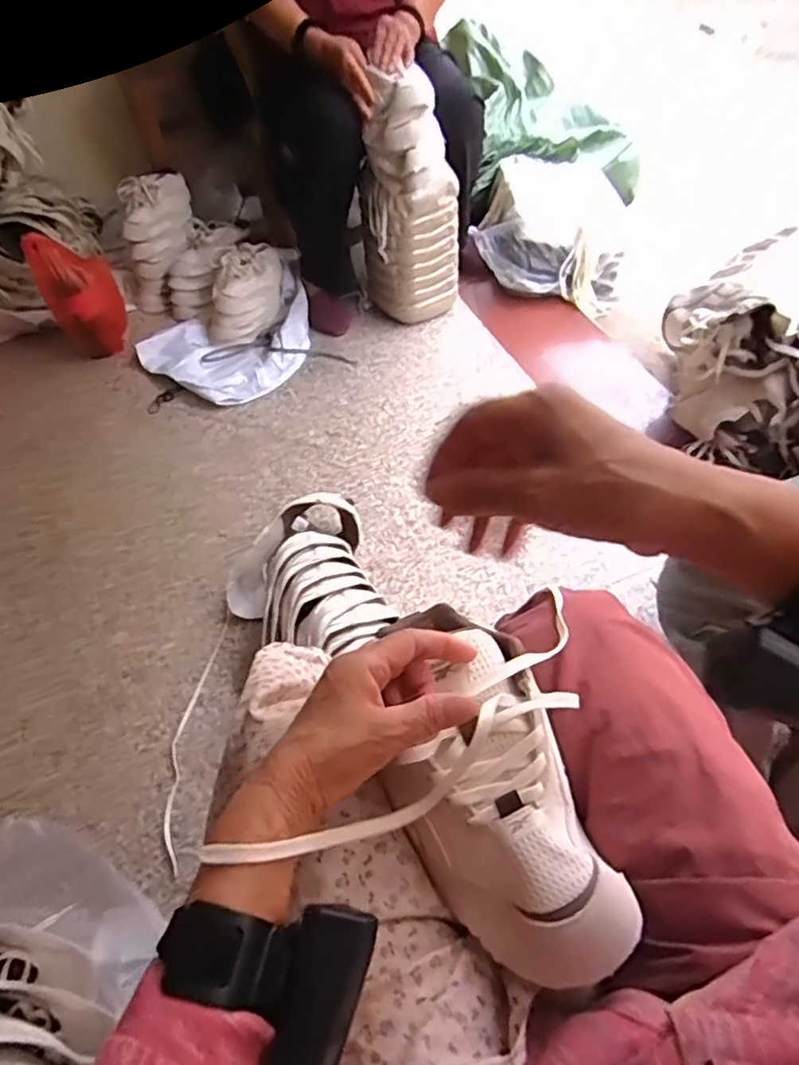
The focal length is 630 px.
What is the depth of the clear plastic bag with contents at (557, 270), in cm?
144.0
